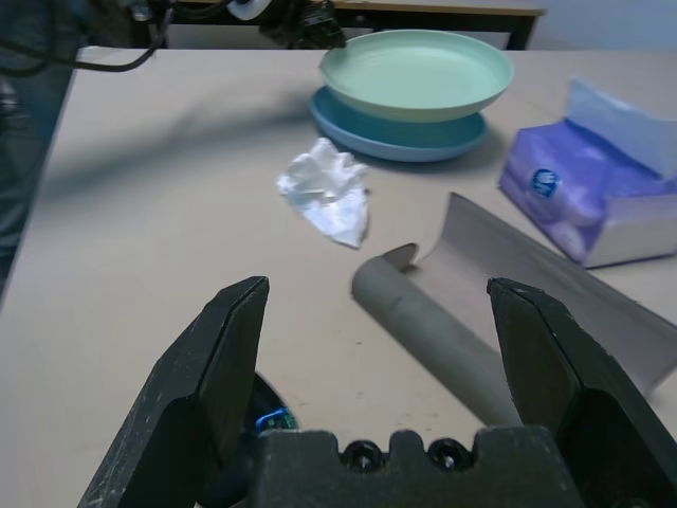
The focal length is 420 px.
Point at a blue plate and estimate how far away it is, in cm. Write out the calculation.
Position in the image: (405, 142)
Opposite edges: (313, 115), (477, 144)
Apparent size = √((477 - 313)² + (144 - 115)²) = 167 px
Physical size ≈ 15.9 cm
Distance from the camera = focal length × physical size / apparent size = 420 × 15.9 / 167 = 40.0 cm
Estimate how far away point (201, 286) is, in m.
0.251
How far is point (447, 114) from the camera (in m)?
0.373
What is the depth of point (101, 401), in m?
0.190
